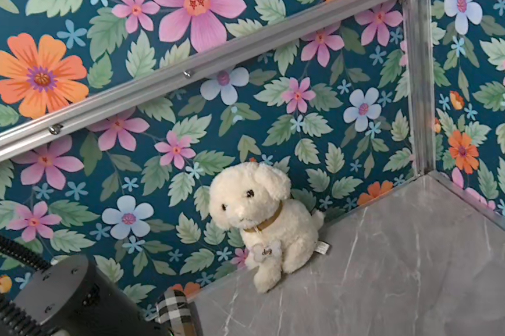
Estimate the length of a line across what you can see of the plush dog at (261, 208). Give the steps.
True span ≈ 21.9 cm
Edge pixels: (234, 165), (299, 267)
Apparent span = √((299 − 234)² + (267 − 165)²) = 121 px
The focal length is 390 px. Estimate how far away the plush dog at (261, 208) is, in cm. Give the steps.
Depth = focal length × true span ÷ apparent span = 390 × 21.9 ÷ 121 = 70.6 cm
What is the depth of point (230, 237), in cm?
83.2
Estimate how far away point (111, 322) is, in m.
0.248
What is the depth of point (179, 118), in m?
0.675
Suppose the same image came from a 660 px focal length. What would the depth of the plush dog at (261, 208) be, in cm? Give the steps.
Depth = focal length × true span ÷ apparent span = 660 × 21.9 ÷ 121 = 119.5 cm
